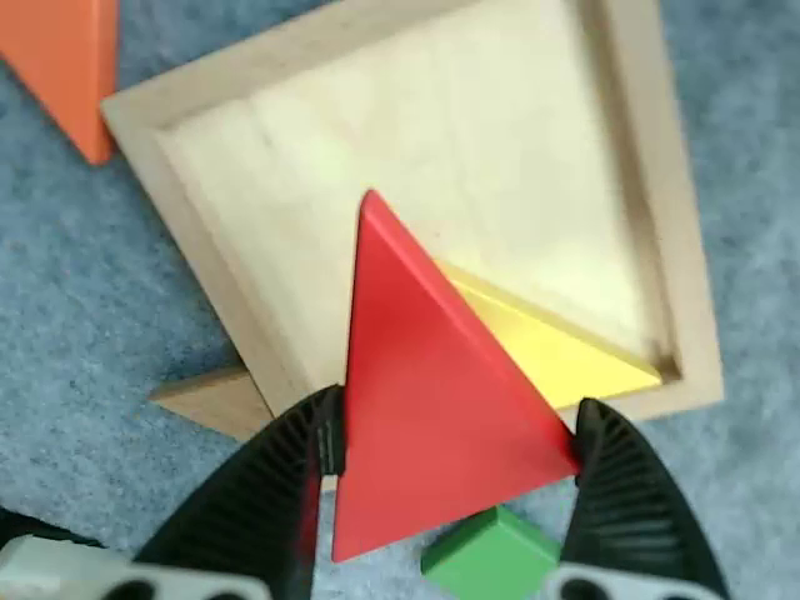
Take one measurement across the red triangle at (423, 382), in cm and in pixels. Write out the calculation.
Physical span ≈ 3.6 cm
Opposite edges: (346, 376), (536, 391)
Span in the image = √((536 - 346)² + (391 - 376)²) = 191 px
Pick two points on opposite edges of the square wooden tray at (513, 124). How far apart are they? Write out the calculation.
Physical span ≈ 12.8 cm
Opposite edges: (158, 208), (695, 208)
Span in the image = 695 - 158 = 537 px
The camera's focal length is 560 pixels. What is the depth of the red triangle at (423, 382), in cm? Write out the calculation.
Distance = focal length × physical span / span in the image = 560 × 3.6 / 191 = 10.6 cm
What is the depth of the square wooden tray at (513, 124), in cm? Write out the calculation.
Distance = focal length × physical span / span in the image = 560 × 12.8 / 537 = 13.3 cm
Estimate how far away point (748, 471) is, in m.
0.175
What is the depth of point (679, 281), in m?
0.141
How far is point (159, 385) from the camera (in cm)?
16.8
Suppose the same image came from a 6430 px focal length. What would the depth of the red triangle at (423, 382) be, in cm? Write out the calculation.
Distance = focal length × physical span / span in the image = 6430 × 3.6 / 191 = 121.2 cm
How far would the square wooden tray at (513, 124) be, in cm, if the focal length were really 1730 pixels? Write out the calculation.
Distance = focal length × physical span / span in the image = 1730 × 12.8 / 537 = 41.2 cm
